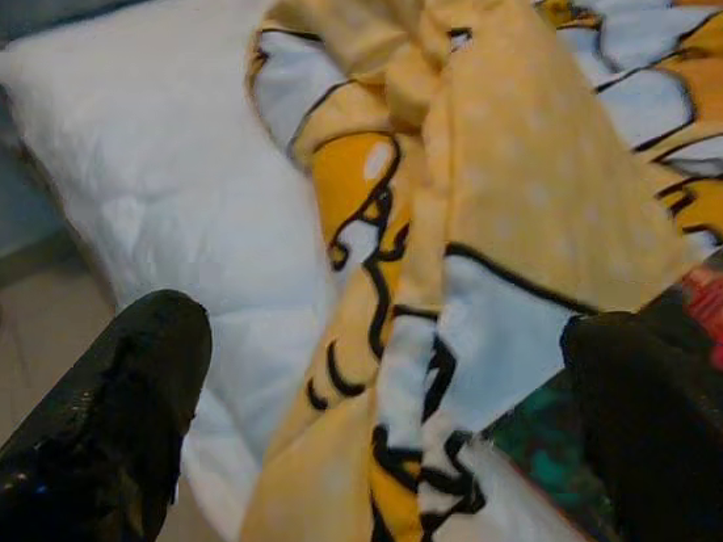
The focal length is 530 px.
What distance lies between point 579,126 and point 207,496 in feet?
1.02

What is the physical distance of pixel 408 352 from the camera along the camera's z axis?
204 millimetres

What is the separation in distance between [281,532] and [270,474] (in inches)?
0.92

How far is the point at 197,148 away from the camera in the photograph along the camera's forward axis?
1.693ft

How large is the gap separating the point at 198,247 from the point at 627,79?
365mm

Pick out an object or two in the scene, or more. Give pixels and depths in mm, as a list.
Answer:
- packet [714, 298]: 228 mm

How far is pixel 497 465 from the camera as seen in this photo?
179 millimetres

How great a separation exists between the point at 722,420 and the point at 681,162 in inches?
12.85

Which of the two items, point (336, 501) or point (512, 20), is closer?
point (336, 501)

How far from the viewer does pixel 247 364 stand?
1.029 ft

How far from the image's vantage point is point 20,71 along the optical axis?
93.9cm

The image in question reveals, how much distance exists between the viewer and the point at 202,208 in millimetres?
432

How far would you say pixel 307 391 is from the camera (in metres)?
0.23

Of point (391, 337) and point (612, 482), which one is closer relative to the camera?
point (612, 482)

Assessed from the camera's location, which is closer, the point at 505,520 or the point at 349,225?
the point at 505,520

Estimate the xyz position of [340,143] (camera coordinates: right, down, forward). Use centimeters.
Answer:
(-1.5, -9.0, 37.5)

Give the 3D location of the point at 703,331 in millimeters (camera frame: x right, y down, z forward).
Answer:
(140, 25, 219)

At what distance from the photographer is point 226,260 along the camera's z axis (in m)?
0.37
